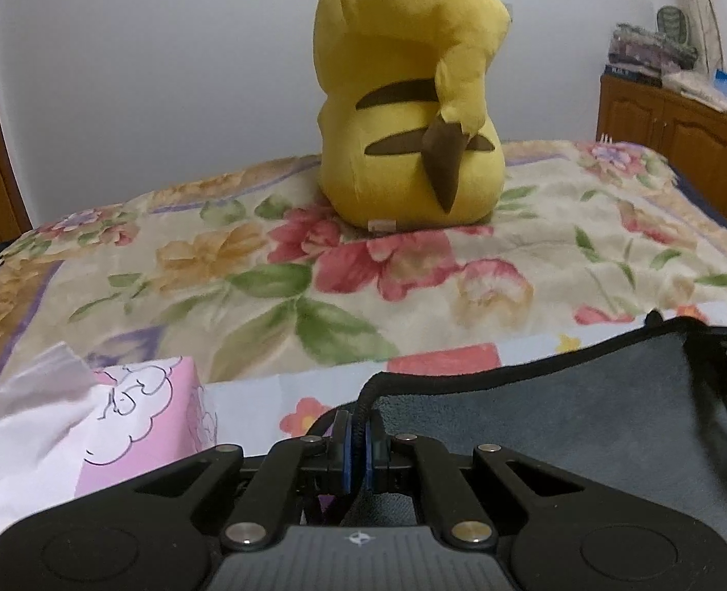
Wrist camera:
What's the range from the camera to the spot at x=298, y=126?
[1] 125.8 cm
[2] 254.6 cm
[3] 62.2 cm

[1] 125.8 cm

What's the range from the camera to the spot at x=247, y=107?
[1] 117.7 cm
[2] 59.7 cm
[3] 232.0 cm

[1] 117.7 cm

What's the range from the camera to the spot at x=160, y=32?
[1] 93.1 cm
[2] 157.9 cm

[1] 93.1 cm

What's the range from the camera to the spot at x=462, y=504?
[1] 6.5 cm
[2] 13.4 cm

[1] 6.5 cm

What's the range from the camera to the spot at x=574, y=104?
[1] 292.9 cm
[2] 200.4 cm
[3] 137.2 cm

[3] 137.2 cm

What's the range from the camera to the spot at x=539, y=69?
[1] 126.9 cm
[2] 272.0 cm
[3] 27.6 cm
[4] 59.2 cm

[1] 126.9 cm

